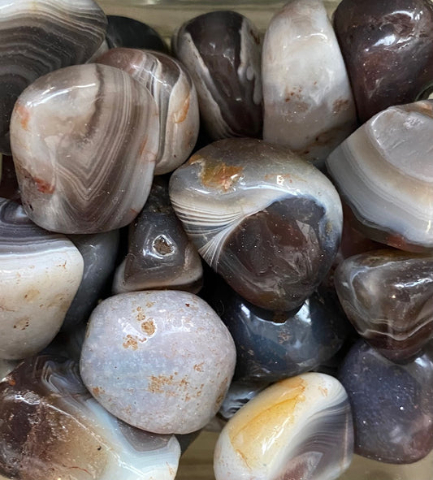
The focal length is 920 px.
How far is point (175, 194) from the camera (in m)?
0.146
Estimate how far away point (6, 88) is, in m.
0.143
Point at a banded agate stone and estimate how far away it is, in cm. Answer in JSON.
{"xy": [259, 218], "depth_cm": 14.1}
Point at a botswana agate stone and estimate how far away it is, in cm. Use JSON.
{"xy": [85, 148], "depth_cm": 13.7}
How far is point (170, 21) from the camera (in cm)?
17.3
